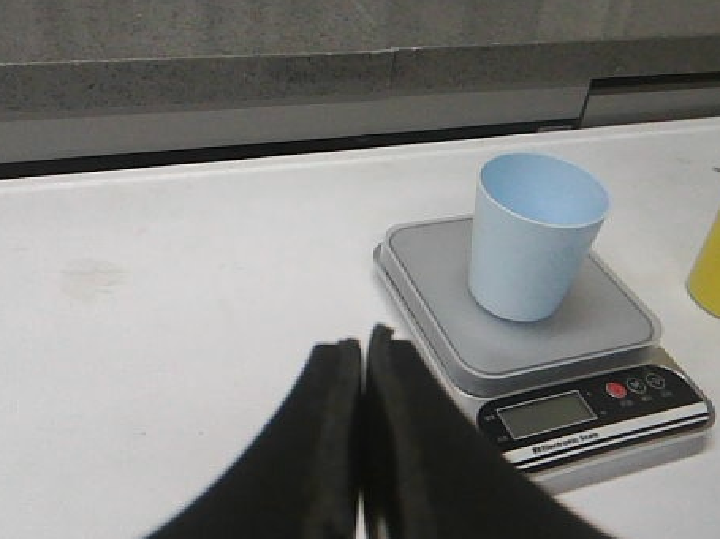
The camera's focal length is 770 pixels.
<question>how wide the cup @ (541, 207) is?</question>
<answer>About 6.6 centimeters across.</answer>
